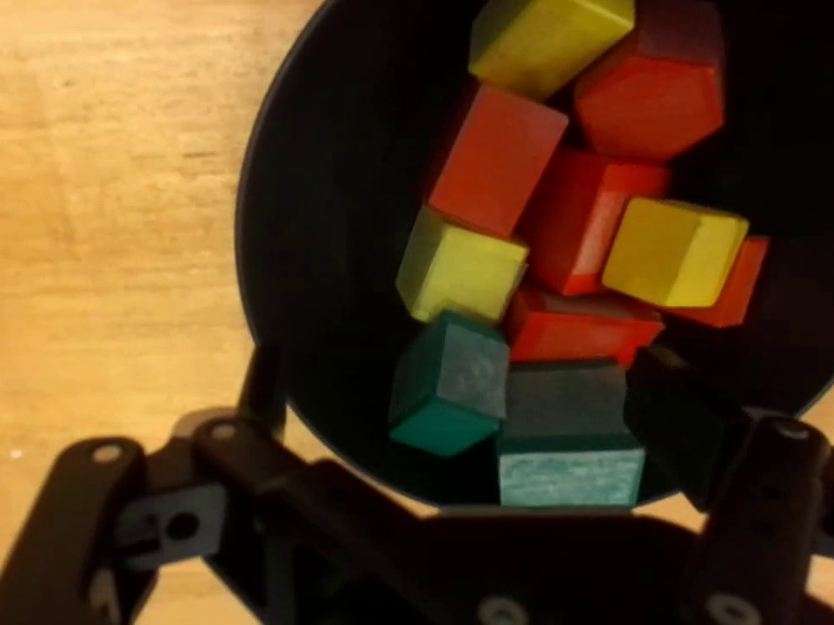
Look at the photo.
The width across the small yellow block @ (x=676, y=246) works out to 32 millimeters.
